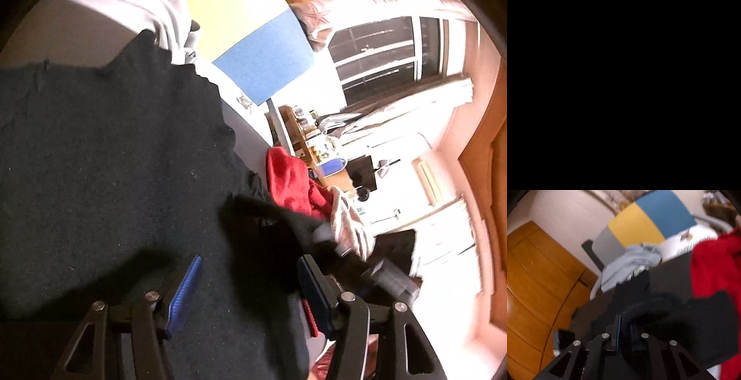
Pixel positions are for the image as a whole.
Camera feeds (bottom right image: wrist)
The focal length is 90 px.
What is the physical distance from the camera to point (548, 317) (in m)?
0.813

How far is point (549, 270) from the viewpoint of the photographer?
1.021 meters

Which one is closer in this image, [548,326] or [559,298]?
[548,326]

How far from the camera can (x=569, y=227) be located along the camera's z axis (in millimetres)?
1032

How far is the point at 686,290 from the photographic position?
0.197 meters

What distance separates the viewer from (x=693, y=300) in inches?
6.52

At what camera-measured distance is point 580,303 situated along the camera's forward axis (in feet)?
3.964

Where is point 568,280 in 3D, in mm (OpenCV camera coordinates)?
(-825, -76, 1204)

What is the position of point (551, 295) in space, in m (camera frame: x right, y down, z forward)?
(-0.951, 0.113, 0.945)

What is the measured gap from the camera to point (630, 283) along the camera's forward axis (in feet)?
1.331

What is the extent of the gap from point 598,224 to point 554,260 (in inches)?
33.44

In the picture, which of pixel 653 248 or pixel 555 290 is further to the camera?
pixel 555 290

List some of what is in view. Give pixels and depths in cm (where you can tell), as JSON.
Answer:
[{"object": "bunched sleeve", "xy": [669, 307]}, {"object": "pale grey garment", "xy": [631, 259], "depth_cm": 73.2}, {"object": "table", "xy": [669, 276], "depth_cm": 27.7}, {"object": "red garment", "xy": [714, 265]}]

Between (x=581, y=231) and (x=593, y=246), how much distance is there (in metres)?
0.396

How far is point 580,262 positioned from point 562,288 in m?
0.583

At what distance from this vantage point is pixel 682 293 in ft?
0.665

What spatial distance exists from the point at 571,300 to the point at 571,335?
41.06 inches
